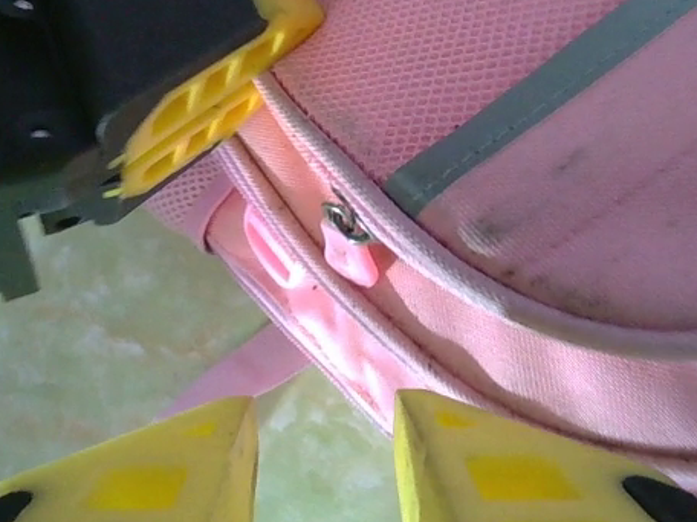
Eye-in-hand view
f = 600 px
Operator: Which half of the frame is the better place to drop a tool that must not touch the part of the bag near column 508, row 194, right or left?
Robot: left
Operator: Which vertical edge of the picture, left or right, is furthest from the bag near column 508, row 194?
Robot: left
